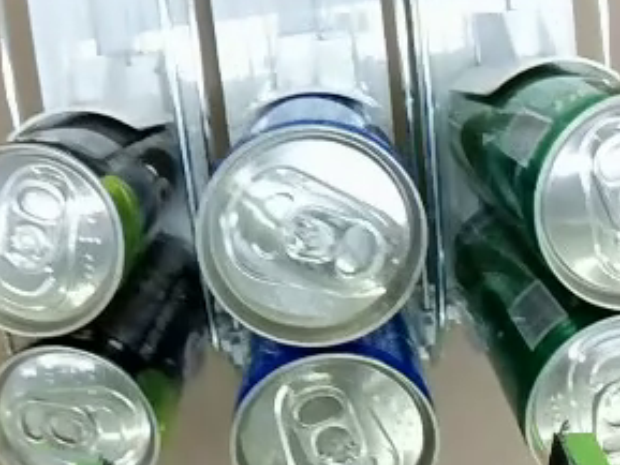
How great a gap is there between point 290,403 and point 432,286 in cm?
14.5

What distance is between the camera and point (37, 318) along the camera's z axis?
0.640 feet

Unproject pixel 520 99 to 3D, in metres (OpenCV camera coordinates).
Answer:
(0.059, -0.037, 0.210)

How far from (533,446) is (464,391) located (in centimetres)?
15.6

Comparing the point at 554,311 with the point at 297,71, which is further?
the point at 297,71

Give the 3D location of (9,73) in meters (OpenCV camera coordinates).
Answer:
(-0.124, -0.066, 0.301)

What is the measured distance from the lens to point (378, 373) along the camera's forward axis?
0.180m

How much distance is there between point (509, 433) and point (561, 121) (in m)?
0.213

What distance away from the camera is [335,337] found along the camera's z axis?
0.578 feet

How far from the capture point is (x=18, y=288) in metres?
0.193

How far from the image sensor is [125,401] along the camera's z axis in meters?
0.202

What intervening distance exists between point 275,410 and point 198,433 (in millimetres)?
174

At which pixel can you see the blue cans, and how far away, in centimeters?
(331, 433), 18.4 centimeters

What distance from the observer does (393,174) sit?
0.169 m

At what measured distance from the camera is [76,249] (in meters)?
0.191

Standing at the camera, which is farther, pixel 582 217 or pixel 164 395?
pixel 164 395

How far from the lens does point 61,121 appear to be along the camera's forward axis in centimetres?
22.8

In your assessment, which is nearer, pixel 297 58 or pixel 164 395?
pixel 164 395
